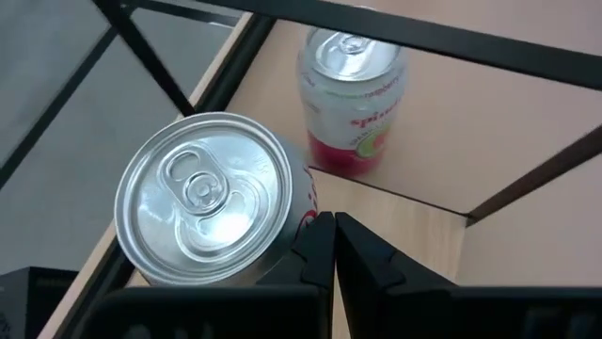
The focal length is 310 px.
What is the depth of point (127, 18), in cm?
14.6
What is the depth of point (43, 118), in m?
1.356
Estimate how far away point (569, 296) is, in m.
0.035
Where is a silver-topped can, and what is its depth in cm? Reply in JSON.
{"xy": [212, 212], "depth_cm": 10.7}
